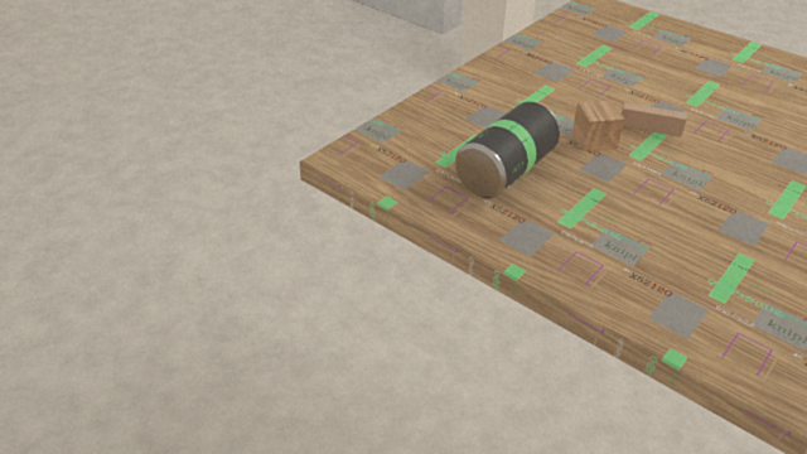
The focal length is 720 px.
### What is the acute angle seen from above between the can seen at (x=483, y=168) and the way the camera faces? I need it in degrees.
38°

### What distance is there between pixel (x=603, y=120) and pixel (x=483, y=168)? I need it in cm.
18 cm

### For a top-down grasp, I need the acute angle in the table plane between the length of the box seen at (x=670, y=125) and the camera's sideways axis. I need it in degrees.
18°

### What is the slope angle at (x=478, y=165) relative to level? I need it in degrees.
90°

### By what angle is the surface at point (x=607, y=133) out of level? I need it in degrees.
90°

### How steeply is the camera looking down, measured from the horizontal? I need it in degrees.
40°

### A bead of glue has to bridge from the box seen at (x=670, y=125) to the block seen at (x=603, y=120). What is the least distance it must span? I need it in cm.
2 cm

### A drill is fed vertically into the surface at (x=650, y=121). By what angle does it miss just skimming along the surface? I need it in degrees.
0°

